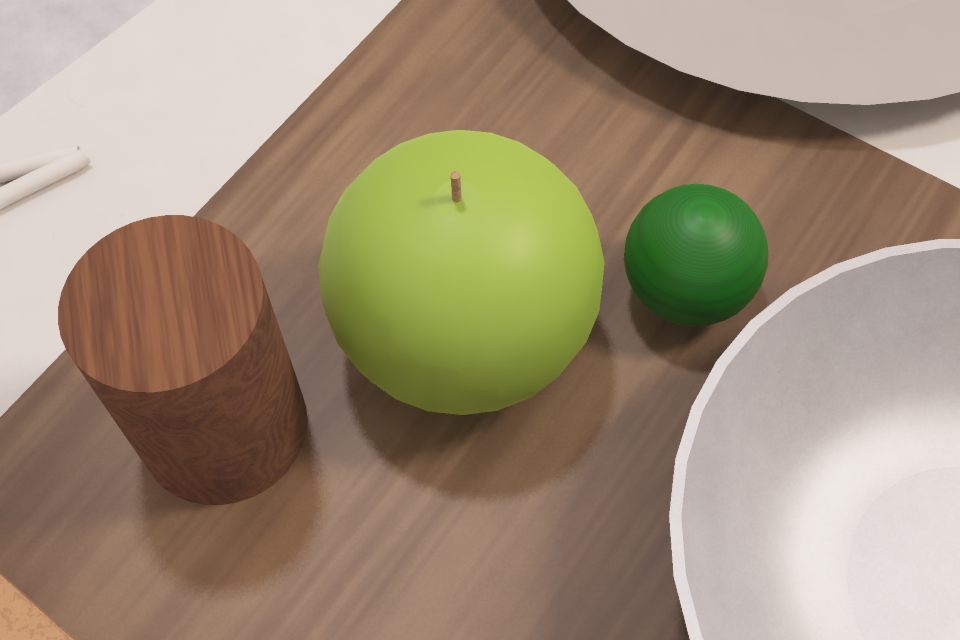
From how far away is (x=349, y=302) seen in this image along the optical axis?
32.2 cm

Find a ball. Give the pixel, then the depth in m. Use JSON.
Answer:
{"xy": [696, 255], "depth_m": 0.346}

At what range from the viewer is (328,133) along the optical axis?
0.42 metres

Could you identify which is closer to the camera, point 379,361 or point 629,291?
point 379,361

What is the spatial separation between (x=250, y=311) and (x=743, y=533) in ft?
0.47

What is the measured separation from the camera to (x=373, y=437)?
0.36 m

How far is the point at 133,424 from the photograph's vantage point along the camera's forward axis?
30.9cm

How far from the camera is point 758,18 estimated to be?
433 millimetres

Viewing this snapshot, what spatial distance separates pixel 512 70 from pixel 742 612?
0.21m

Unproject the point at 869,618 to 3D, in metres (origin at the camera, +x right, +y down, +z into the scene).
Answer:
(0.106, 0.081, 0.331)

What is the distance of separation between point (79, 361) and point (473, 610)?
0.13 meters

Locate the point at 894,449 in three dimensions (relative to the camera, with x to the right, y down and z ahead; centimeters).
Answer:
(12.0, 3.8, 35.4)

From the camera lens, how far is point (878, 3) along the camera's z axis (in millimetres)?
437

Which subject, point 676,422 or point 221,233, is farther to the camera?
point 676,422

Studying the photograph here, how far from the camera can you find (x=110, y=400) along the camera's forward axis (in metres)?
0.30

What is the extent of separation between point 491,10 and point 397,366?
177mm

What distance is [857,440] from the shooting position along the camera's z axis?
1.160 feet

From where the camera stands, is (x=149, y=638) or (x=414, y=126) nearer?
(x=149, y=638)
